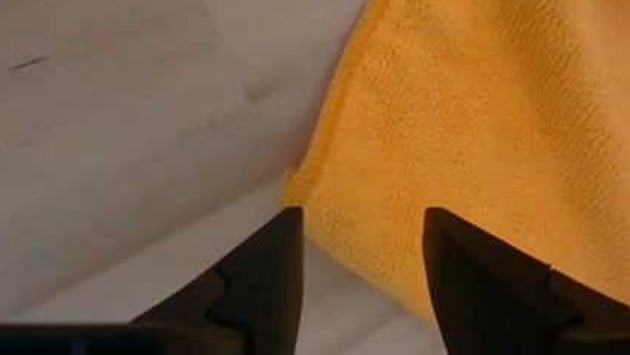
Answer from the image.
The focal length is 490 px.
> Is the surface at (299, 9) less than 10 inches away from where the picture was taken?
yes
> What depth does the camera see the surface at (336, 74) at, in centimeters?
about 13.8 centimeters
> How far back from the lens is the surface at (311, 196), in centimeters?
about 13.9 centimeters
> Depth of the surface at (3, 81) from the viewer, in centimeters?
about 11.9 centimeters
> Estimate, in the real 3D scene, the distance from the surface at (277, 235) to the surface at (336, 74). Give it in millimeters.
about 65 millimeters
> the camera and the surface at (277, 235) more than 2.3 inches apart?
yes
